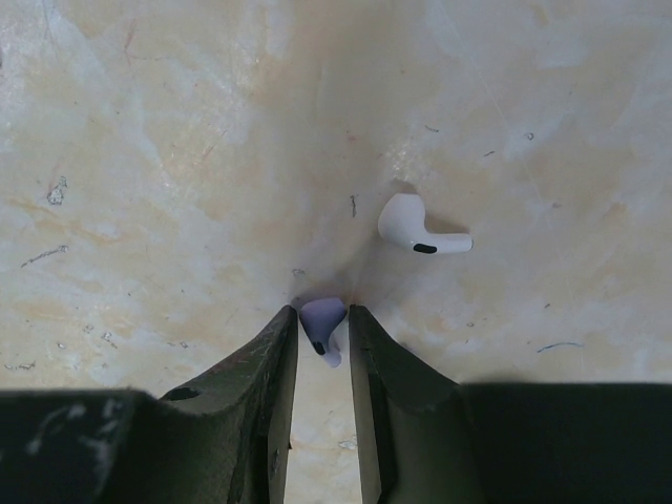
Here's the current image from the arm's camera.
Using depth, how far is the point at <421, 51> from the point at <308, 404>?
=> 14.0cm
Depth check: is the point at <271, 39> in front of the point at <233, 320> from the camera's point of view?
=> yes
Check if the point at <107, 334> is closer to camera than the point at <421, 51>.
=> no
